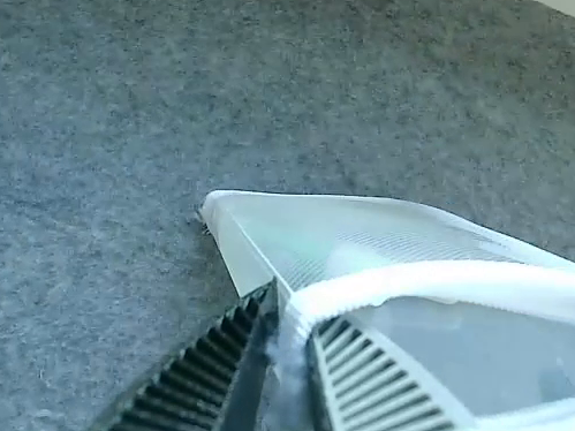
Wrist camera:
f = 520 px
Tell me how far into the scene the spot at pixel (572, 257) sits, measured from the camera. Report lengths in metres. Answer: Approximately 0.352 metres
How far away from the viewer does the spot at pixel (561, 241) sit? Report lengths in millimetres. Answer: Approximately 355 millimetres
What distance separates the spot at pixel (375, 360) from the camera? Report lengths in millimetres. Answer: Approximately 101 millimetres
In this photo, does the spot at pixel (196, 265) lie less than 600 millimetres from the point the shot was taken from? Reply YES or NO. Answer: YES
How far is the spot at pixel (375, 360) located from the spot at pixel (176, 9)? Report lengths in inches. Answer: Approximately 12.7 inches
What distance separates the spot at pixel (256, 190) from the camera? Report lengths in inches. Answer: Approximately 12.8 inches
